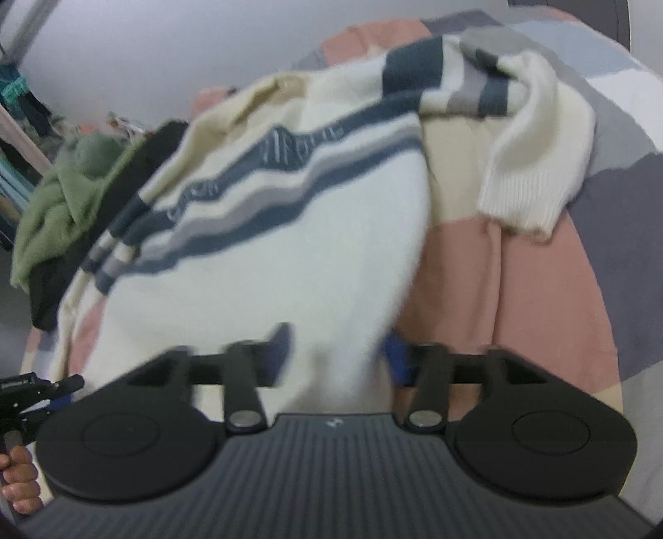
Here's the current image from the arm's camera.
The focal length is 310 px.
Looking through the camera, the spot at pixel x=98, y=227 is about 561 mm away.
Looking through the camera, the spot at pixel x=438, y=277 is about 201 mm away.
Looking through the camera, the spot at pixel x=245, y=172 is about 337 mm away.
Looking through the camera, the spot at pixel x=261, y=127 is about 435 mm away.
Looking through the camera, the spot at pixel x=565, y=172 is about 196 mm away.
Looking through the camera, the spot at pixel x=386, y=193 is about 223 mm away.
